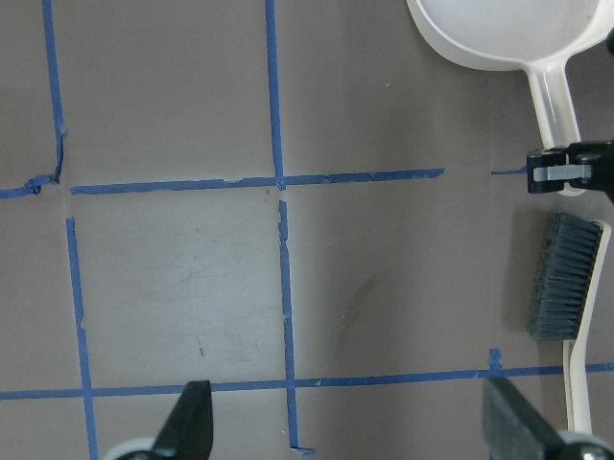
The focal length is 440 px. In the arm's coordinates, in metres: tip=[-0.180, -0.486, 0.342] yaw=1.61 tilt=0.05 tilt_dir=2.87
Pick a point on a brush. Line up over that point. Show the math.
Brush: pixel (570, 265)
Spot straight below the gripper: (318, 261)
Error right in the picture ≈ 0.283 m
Error up in the picture ≈ -0.010 m
Picture right, in the arm's axes = (cos(yaw), sin(yaw)) = (cos(1.61), sin(1.61)) = (-0.039, 0.999)
Picture up, in the arm's axes = (-sin(yaw), cos(yaw)) = (-0.999, -0.039)
Move = error right · picture right + error up · picture up = 0.283 · (-0.039, 0.999) + (-0.010) · (-0.999, -0.039) = (-0.001, 0.283) m
Target = tip + move = (-0.180, -0.486) + (-0.001, 0.283) = (-0.181, -0.203) m
Length of the move = √((-0.001)² + 0.283²) = 0.283 m
Lined up to begin with (within 0.02 m)? 0.283 ≥ 0.02, so no
